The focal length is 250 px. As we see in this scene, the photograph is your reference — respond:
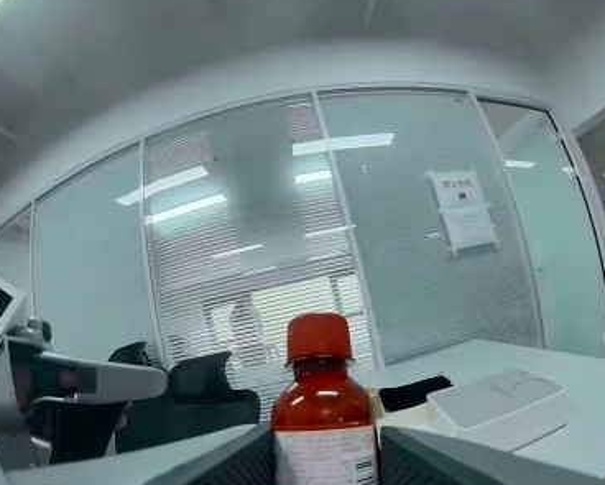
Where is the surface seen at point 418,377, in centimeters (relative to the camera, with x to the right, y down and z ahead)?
(42.9, 48.8, 76.3)

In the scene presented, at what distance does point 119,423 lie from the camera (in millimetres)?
154

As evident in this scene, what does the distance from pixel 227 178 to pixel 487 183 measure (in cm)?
147.7

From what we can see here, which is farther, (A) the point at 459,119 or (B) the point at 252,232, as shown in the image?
(A) the point at 459,119

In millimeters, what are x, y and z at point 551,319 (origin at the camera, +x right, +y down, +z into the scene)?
(1514, 387, 1028)

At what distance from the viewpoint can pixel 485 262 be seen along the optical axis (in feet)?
3.766

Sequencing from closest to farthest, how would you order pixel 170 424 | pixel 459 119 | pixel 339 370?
pixel 339 370
pixel 170 424
pixel 459 119

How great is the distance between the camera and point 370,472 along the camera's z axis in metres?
0.066

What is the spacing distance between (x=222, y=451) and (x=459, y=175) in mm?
1591

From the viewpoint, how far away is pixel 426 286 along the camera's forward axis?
1132 millimetres

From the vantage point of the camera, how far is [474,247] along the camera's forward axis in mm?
1173

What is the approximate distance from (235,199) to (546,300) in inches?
74.45

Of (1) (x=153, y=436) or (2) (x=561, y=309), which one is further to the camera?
(2) (x=561, y=309)

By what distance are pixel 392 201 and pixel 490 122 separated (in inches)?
41.99

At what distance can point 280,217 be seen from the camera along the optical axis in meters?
1.261

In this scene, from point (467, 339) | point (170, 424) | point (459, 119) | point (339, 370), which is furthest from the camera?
point (459, 119)

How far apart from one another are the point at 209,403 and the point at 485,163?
1871 millimetres

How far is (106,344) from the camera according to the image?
1128mm

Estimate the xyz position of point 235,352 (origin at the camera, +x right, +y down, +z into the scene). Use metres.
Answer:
(-0.331, 0.515, 1.102)

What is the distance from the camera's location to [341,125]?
1.401 metres

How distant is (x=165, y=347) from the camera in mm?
1114

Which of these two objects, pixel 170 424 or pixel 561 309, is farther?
pixel 561 309

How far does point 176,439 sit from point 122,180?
1441 millimetres
